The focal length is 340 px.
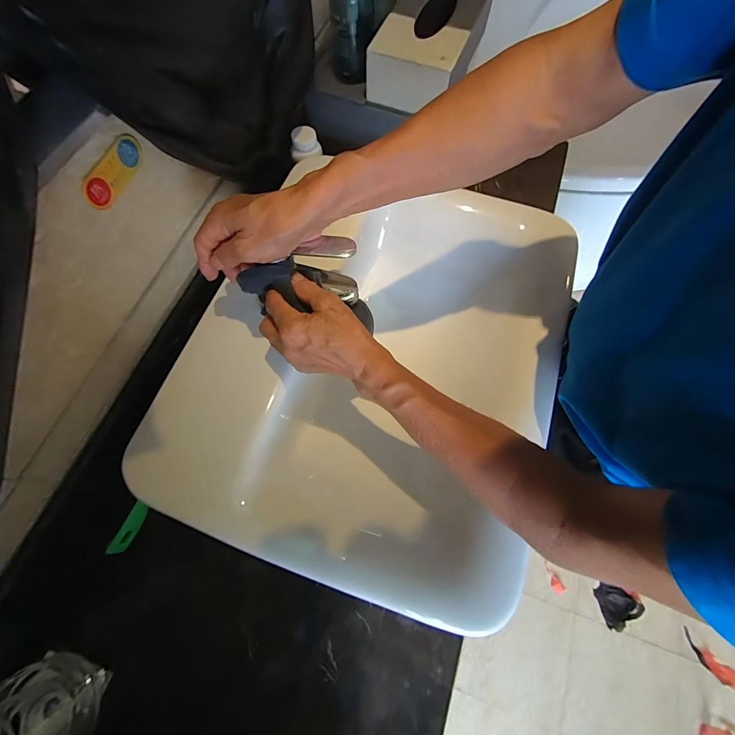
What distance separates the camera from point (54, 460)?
0.347 meters

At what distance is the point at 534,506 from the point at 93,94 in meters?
0.423

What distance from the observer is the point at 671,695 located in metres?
0.827

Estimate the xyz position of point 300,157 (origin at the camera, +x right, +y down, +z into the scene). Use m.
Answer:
(-0.107, -0.335, 0.539)

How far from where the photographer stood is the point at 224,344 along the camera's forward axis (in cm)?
42.0

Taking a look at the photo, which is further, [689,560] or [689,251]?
[689,251]

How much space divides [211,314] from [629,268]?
0.429m

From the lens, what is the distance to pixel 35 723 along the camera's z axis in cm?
34.0

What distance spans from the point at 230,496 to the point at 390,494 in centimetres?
18.7

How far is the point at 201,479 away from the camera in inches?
14.60

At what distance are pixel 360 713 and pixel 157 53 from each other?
2.148ft

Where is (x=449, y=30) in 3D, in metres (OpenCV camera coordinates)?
(0.114, -0.468, 0.468)

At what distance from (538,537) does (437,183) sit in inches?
11.72

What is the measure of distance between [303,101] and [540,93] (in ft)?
1.432

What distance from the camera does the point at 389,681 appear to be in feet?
1.272

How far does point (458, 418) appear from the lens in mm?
286

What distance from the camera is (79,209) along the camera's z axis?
0.296 meters

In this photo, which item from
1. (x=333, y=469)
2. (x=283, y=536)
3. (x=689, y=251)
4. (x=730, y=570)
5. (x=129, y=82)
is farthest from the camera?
(x=333, y=469)

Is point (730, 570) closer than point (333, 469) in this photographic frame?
Yes

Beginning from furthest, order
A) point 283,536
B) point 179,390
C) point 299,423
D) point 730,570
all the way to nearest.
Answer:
point 299,423, point 179,390, point 283,536, point 730,570

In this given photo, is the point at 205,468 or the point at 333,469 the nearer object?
the point at 205,468

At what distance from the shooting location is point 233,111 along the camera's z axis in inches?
14.62

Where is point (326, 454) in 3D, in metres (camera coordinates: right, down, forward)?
(-0.057, 0.120, 0.464)
